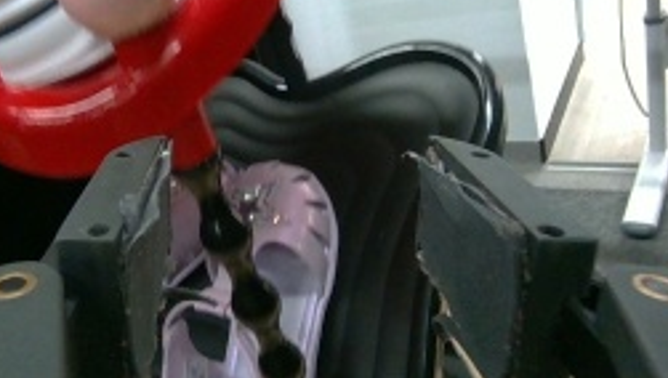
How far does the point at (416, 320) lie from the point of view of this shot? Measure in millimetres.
294

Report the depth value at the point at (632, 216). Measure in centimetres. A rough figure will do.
149

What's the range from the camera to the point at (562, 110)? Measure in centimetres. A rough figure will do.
201

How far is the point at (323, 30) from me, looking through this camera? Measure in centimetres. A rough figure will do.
187

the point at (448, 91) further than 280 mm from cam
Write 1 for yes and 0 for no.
1

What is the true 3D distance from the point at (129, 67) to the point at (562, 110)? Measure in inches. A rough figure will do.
80

